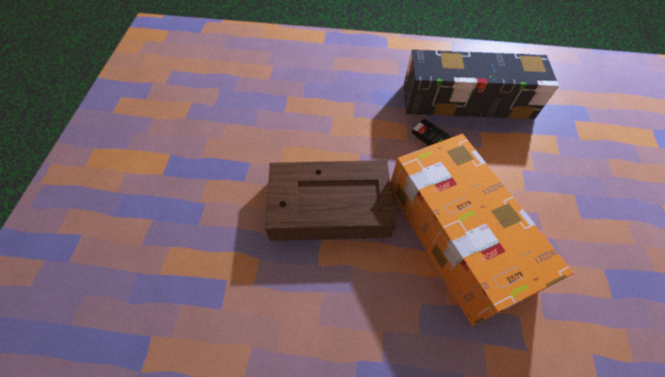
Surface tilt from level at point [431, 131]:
0 degrees
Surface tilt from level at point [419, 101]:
90 degrees
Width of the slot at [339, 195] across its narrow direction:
1.8 inches
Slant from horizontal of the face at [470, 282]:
90 degrees
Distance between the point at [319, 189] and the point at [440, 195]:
5.8 inches
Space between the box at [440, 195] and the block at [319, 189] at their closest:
0.2 inches
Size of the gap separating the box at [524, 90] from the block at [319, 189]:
4.8 inches
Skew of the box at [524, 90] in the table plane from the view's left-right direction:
3 degrees
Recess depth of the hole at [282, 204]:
0.2 inches
